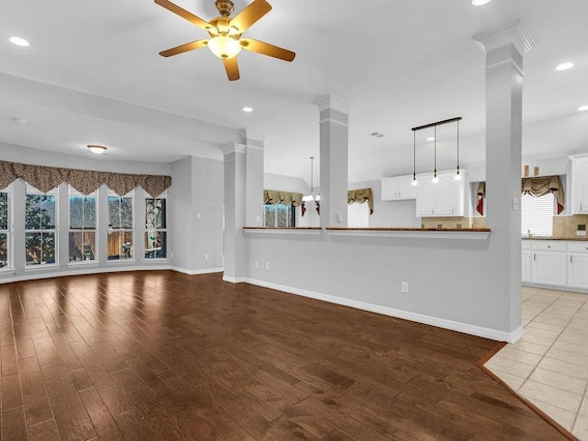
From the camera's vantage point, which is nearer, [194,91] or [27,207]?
[194,91]

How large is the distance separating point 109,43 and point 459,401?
164 inches

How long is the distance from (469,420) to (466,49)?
3.31 metres

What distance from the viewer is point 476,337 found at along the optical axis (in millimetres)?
3194

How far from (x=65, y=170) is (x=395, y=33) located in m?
7.08

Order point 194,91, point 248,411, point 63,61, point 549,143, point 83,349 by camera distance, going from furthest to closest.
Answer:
point 549,143, point 194,91, point 63,61, point 83,349, point 248,411

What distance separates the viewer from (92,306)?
434 centimetres

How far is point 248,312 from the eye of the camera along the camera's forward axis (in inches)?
162

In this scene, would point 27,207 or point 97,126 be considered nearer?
point 97,126

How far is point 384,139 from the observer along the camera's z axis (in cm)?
671

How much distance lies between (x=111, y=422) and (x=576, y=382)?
3.03 meters

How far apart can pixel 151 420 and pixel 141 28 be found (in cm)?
311

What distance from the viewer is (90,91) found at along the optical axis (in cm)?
424

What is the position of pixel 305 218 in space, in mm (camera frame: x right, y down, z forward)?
(398, -53, 10978)

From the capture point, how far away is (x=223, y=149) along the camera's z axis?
6264 millimetres

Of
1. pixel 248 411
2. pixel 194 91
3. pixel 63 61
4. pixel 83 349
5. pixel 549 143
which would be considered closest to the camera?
pixel 248 411

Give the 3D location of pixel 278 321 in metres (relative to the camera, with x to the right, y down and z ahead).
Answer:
(-0.17, 1.15, 3.72)

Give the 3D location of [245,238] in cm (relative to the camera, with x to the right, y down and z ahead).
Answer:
(-91, 34, 614)

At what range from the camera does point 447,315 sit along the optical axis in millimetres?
3473

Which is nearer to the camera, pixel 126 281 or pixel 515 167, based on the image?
pixel 515 167

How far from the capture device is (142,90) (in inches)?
167

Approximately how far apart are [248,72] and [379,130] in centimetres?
317

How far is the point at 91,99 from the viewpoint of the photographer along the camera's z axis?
14.2ft
